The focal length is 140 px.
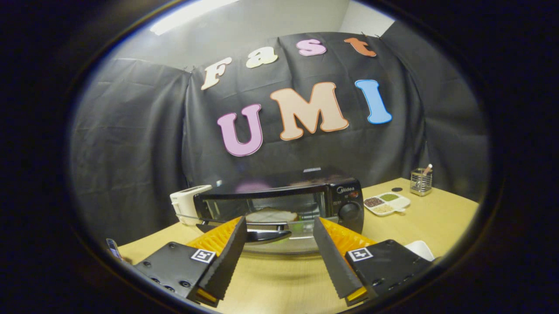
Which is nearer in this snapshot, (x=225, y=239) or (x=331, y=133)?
(x=225, y=239)

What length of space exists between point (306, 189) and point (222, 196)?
0.161 metres

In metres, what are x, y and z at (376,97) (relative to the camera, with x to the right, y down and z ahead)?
(0.506, -0.409, 0.575)

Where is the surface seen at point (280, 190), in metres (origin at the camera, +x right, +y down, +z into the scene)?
(-0.005, 0.052, 0.235)

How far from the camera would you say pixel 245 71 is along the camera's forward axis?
2.418ft

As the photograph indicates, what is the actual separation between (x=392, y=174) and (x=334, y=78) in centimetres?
68.0

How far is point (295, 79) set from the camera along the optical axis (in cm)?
66.3

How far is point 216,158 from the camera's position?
2.665 feet

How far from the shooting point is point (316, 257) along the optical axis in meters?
0.246

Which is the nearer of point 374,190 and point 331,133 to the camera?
point 374,190

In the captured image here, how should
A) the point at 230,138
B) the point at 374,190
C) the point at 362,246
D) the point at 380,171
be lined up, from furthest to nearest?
the point at 230,138
the point at 380,171
the point at 374,190
the point at 362,246

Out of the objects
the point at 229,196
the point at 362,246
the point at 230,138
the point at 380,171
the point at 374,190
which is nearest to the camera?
the point at 362,246

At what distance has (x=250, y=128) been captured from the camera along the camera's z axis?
2.450ft

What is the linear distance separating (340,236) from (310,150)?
24.32 inches

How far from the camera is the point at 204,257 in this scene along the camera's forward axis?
58 mm

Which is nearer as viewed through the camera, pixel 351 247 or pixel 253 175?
pixel 351 247

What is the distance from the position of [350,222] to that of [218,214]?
11.40 inches

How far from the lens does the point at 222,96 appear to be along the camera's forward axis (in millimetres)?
782

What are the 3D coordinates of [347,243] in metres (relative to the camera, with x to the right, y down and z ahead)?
(0.050, 0.072, 0.087)

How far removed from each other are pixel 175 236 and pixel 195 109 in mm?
936

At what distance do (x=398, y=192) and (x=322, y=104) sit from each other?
0.599 m

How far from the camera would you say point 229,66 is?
77.0cm

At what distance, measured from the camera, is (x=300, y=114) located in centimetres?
67.6
